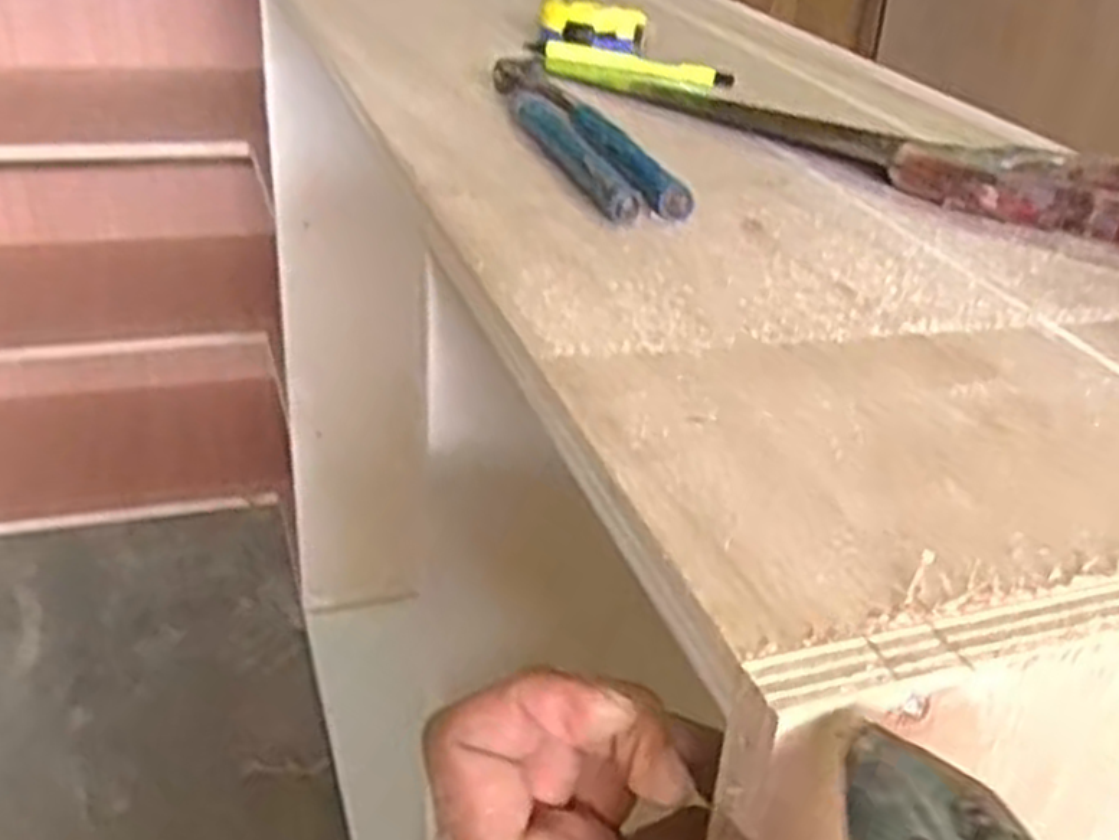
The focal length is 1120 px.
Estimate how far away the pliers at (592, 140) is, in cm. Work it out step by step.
Opposite edges: (494, 63), (680, 222)
Physical size parallel to the image plane ≈ 12.2 cm
Apparent size = √((680 − 494)² + (222 − 63)²) = 245 px
Depth = focal length × physical size ÷ apparent size = 1120 × 12.2 ÷ 245 = 55.8 cm
